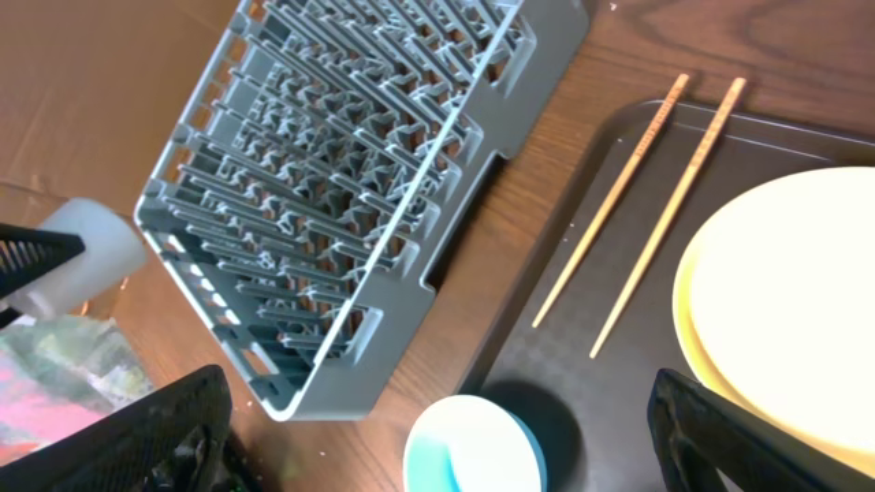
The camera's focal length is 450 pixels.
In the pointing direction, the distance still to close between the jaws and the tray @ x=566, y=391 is 206 millimeters.
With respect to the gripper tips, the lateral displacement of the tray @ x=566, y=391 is 107 millimeters to the right.
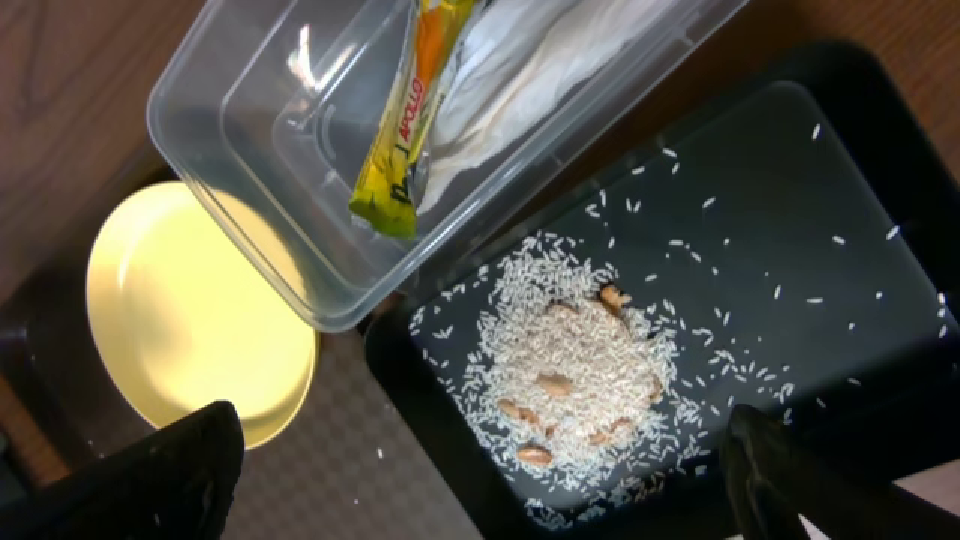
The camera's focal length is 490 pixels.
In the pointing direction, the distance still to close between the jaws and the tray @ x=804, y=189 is 157 millimeters.
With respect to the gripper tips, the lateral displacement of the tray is 158 millimeters to the right.
